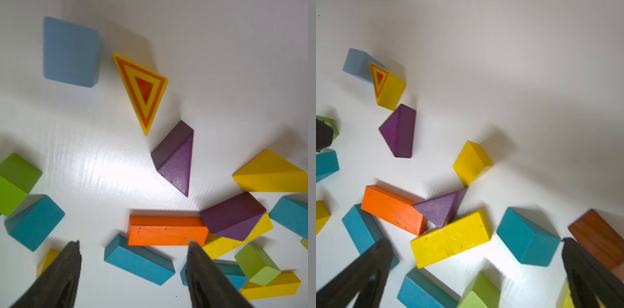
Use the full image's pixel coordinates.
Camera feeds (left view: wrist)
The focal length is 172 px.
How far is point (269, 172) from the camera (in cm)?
15.6
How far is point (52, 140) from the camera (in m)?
0.149
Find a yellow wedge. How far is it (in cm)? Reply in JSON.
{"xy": [141, 90], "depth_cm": 11.3}
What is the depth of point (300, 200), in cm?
20.6
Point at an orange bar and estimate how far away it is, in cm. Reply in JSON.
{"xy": [168, 231], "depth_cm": 18.6}
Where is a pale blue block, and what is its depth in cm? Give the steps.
Location: (72, 52)
Edge pixels: (43, 50), (100, 54)
Apparent span = sqrt((100 - 43)**2 + (54 - 50)**2) = 57 px
Physical span ~ 3.2 cm
Distance from the camera = focal length * physical span / apparent span = 172 * 3.2 / 57 = 9.7 cm
